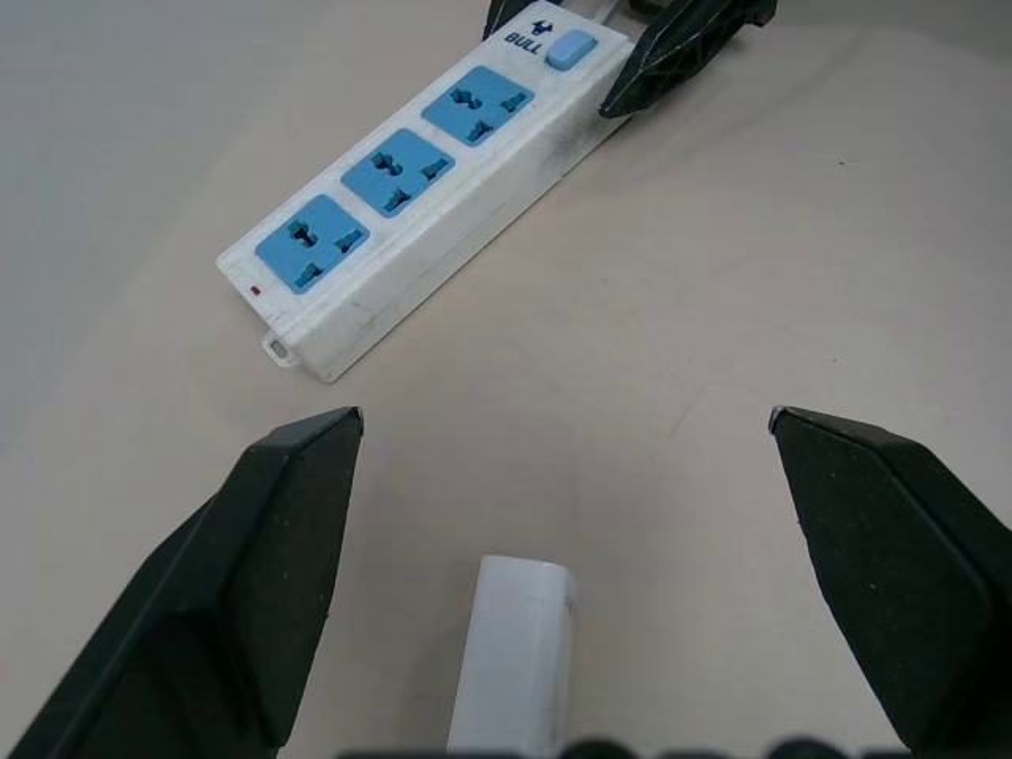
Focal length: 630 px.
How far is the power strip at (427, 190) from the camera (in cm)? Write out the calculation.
True size ≈ 16.9 cm
Endpoints: (269, 325), (615, 32)
Apparent size = √((615 - 269)² + (325 - 32)²) = 453 px
Distance from the camera = focal length × true size / apparent size = 630 × 16.9 / 453 = 23.5 cm
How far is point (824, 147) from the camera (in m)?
0.226
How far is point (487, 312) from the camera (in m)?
0.224
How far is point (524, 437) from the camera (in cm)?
20.0
